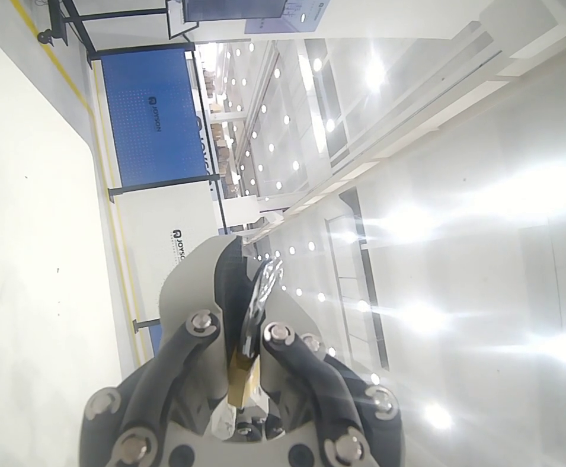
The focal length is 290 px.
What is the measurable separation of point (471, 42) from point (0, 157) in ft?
14.372

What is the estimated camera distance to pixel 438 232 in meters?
3.785

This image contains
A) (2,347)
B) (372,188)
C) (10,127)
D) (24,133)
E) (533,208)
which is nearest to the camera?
(2,347)

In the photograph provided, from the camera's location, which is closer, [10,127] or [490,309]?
[10,127]

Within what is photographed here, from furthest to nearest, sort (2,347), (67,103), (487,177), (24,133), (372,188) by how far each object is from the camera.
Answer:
(372,188), (487,177), (67,103), (24,133), (2,347)

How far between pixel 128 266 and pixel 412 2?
4.001m

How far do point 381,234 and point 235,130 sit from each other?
4272 millimetres

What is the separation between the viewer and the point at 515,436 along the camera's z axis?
3.119 m

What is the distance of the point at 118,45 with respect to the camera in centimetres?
292.9

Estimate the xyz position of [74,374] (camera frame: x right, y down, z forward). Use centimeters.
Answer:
(-30.0, 20.2, 35.1)

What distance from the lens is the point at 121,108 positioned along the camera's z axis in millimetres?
2948

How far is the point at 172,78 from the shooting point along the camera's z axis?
3.126m

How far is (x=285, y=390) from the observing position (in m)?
0.083

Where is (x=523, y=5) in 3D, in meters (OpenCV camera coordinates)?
(2.220, -2.112, 2.746)

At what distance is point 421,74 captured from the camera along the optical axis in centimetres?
382.3

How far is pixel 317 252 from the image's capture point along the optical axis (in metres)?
6.092

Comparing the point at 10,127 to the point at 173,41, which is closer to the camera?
the point at 10,127

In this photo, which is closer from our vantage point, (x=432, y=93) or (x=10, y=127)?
(x=10, y=127)

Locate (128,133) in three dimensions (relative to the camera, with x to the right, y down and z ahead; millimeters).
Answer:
(-1643, -1084, 2952)

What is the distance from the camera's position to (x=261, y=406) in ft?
0.613

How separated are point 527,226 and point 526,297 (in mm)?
733

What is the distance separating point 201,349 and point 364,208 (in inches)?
194.62

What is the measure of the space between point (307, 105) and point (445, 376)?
187.47 inches
